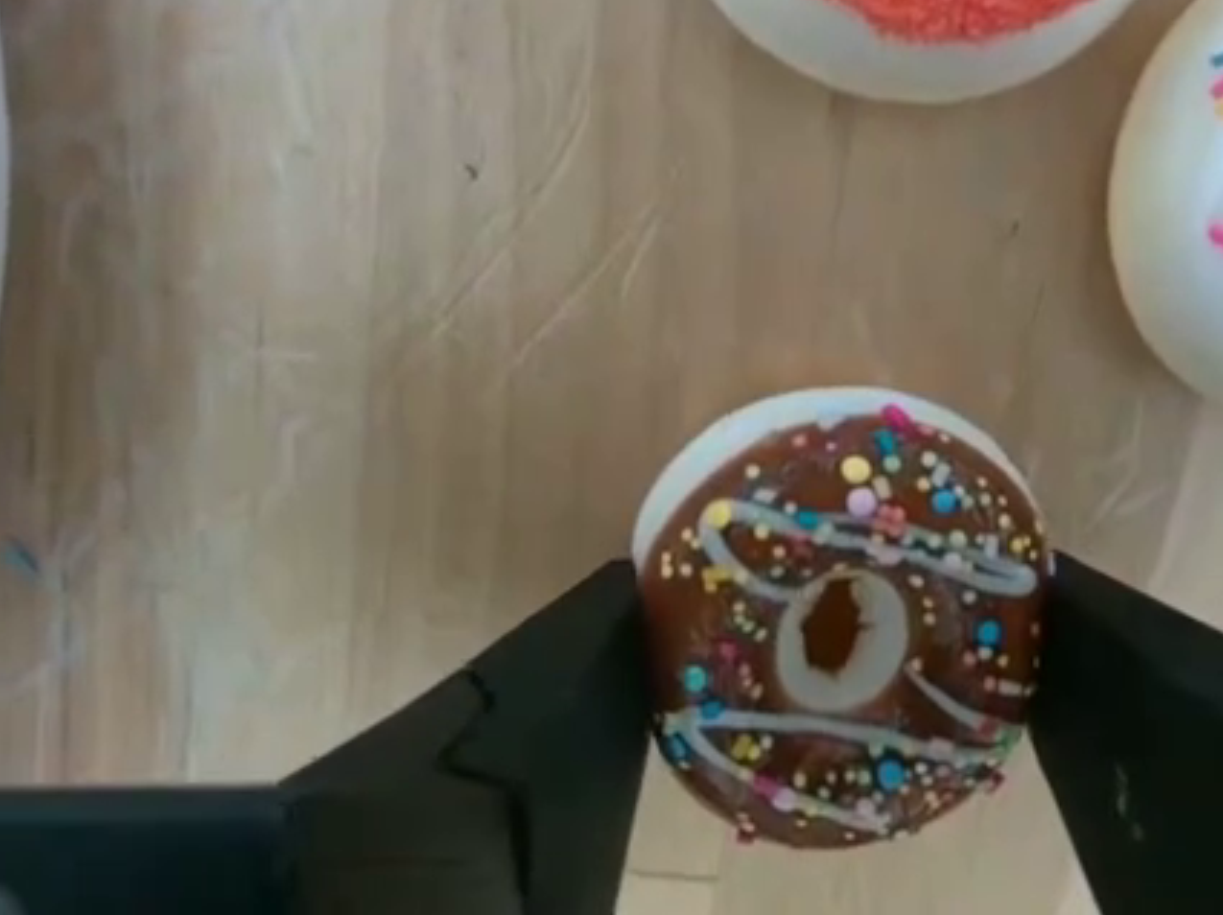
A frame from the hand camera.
Not the length, the width: how wide is the tiny brown donut at (841, 556)? A rough figure will do. Say it as you would aloud. four centimetres
What's the depth of the tiny brown donut at (841, 556) in this frame? A rough figure will do. Say it as you would aloud. nine centimetres
